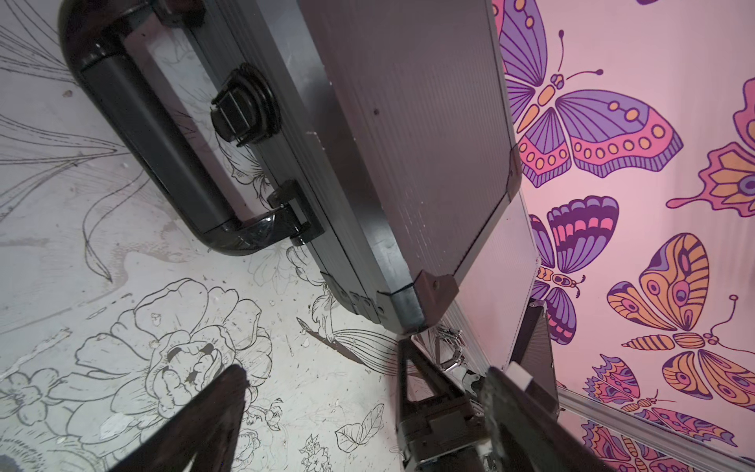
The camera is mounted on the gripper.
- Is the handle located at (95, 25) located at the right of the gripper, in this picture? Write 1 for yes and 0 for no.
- 0
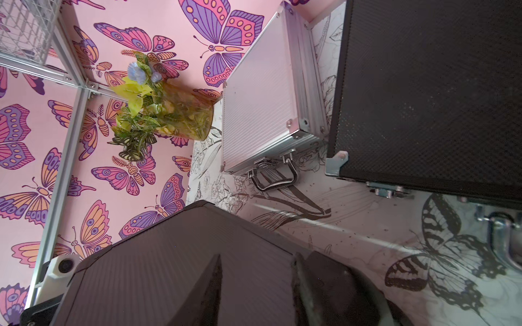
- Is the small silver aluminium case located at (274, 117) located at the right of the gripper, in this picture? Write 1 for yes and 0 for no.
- 1
